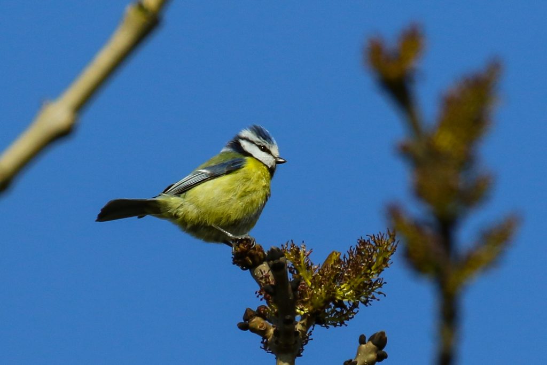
Along its longest axis, how long is the blue tit (cm)?
11.0 centimetres.
To grasp the blue tit, what opening width is needed (cm)?
4.4 centimetres.
